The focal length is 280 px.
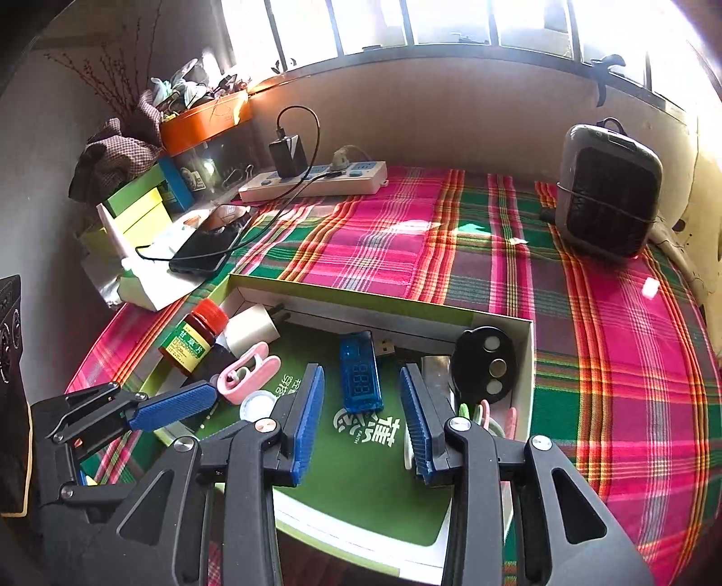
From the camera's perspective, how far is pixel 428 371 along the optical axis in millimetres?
160

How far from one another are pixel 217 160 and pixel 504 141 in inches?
22.06

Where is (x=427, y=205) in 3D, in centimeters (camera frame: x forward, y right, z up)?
(32.0, 8.4, 11.9)

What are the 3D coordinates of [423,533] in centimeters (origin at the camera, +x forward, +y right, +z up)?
(10.3, 3.3, -11.9)

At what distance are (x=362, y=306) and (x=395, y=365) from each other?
0.045 meters

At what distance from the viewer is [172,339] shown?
16.1 centimetres

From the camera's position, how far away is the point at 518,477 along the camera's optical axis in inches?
2.47

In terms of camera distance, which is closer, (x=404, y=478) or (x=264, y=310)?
(x=404, y=478)

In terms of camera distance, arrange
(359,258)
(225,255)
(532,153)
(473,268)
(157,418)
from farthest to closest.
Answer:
(532,153)
(225,255)
(359,258)
(473,268)
(157,418)

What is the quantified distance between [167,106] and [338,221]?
521 millimetres

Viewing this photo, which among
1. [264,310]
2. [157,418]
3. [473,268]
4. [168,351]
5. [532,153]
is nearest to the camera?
[157,418]

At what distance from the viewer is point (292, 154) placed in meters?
0.383

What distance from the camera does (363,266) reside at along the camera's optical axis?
25.8 centimetres

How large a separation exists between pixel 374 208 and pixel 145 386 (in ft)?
1.015

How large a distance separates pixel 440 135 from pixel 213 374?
469 millimetres

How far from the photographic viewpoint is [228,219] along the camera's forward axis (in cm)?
35.9

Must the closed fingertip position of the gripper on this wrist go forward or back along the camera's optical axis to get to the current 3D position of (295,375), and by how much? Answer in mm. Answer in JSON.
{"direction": "forward", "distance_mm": 56}

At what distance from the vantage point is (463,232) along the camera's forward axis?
263 mm

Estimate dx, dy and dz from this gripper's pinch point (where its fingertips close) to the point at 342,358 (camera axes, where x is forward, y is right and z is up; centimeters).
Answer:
(4.3, -1.2, 0.1)

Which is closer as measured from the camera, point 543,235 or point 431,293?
point 431,293

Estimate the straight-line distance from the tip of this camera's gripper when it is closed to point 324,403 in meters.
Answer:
0.053

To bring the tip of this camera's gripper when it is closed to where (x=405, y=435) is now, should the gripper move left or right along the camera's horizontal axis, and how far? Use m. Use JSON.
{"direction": "right", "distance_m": 0.025}

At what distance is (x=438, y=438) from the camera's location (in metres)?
0.074

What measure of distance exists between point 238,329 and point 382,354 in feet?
0.357

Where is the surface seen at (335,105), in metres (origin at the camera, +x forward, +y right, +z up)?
(0.434, -0.044, 0.378)

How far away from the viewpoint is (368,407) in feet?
0.503

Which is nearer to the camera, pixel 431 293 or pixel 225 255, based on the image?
pixel 431 293
